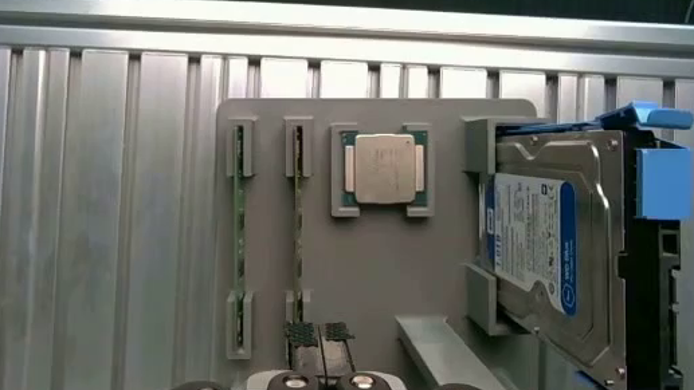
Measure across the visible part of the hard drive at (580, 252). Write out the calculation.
True size ≈ 10.1 cm
Endpoints: (578, 132), (582, 372)
Apparent size = sqrt((582 - 578)^2 + (372 - 132)^2) = 240 px
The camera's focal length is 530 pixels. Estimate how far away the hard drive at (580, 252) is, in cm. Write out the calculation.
Distance from the camera = focal length * true size / apparent size = 530 * 10.1 / 240 = 22.3 cm
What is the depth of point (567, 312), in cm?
23.1
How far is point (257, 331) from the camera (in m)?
0.336
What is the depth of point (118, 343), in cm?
34.4
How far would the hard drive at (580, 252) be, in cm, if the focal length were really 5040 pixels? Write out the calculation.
Distance from the camera = focal length * true size / apparent size = 5040 * 10.1 / 240 = 212.1 cm
